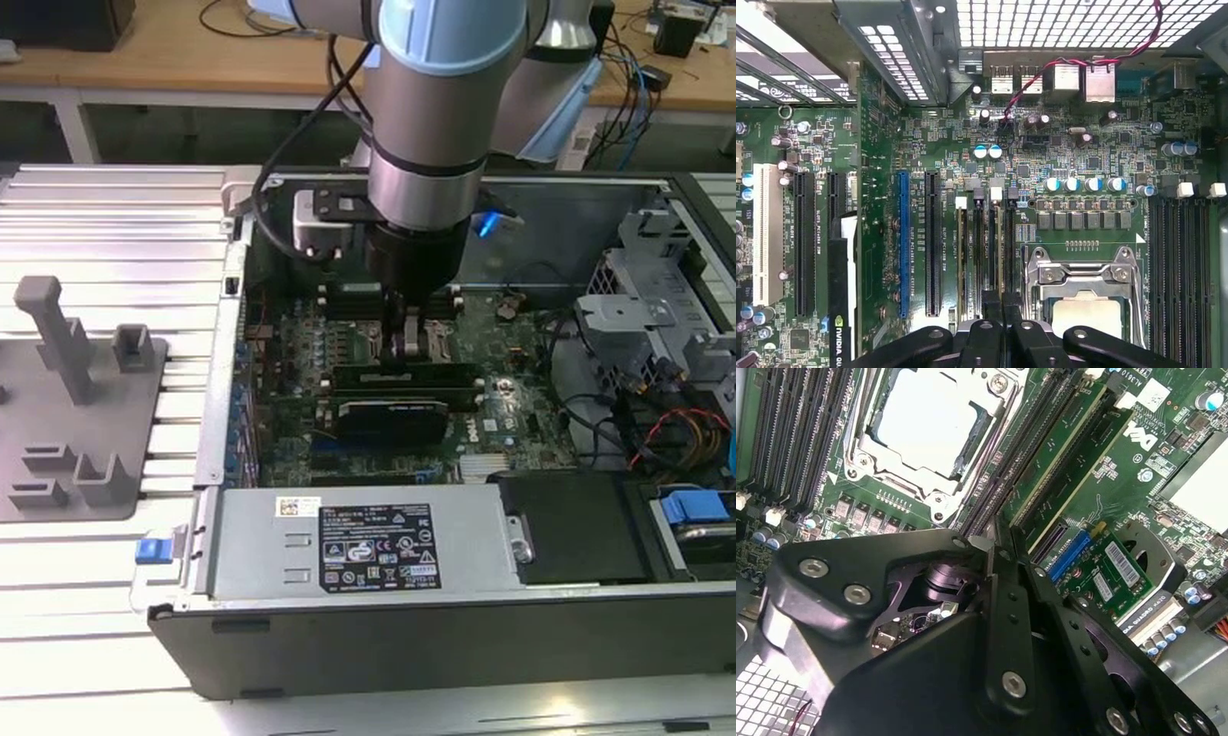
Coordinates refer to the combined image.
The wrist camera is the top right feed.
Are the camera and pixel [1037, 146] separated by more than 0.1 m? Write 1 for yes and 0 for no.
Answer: 1
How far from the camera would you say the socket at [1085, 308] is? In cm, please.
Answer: In this image, the depth of the socket at [1085, 308] is roughly 18.9 cm.
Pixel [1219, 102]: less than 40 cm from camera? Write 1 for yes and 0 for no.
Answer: 1
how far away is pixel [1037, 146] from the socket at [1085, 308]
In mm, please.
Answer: The real-world distance between the socket at [1085, 308] and pixel [1037, 146] is approximately 107 mm.
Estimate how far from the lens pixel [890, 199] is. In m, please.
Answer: Pixel [890, 199] lies at roughly 0.164 m from the camera.
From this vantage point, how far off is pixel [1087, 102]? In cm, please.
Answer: From the viewpoint of this photo, pixel [1087, 102] is 17.0 cm away.
